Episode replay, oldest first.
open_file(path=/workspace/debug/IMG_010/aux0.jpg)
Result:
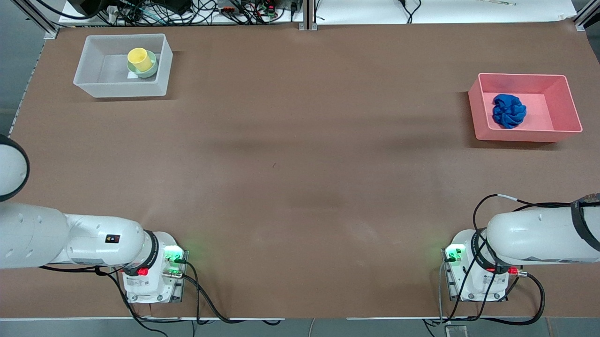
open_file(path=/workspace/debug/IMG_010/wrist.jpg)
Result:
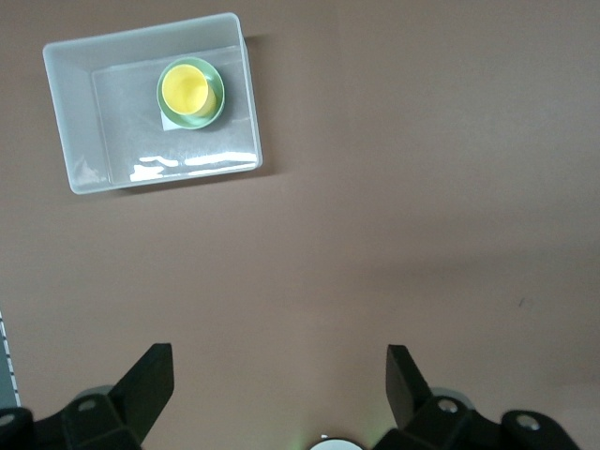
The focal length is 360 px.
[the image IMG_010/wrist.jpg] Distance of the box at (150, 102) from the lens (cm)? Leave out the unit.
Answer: 67.4
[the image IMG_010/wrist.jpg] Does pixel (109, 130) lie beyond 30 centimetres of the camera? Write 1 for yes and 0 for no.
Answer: 1
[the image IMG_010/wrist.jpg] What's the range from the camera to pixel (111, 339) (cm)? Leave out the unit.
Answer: 73.2
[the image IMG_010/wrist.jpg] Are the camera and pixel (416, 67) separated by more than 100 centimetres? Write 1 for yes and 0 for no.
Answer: 0
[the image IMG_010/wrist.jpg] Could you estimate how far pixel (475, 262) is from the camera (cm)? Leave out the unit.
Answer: 67.4
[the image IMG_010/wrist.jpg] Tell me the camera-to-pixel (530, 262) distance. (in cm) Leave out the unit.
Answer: 66.8
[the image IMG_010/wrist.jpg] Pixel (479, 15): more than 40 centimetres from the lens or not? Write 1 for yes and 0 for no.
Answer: 1
